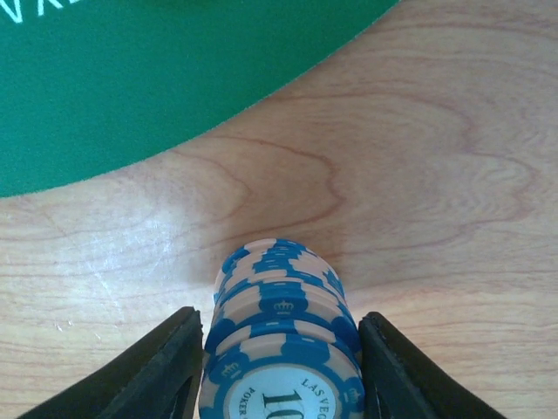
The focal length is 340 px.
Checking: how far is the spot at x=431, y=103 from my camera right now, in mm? About 98 mm.
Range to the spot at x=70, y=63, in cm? About 9.2 cm.
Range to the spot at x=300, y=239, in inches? About 4.4 in.
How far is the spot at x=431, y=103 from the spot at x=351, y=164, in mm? About 28 mm.
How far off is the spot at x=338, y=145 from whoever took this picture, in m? About 0.102 m.
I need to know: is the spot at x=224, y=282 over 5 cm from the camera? Yes.
